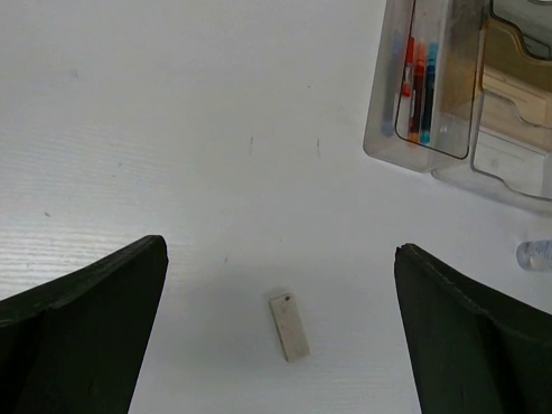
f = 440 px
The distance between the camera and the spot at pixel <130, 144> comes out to 362 millimeters.
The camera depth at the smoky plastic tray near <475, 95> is 399 millimeters.
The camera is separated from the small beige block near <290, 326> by 371 millimeters.
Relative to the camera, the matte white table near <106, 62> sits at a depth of 366 millimeters.
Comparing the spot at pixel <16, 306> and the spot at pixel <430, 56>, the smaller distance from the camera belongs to the spot at pixel <16, 306>.
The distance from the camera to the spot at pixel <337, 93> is 426 millimeters.
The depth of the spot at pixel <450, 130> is 425 millimeters.
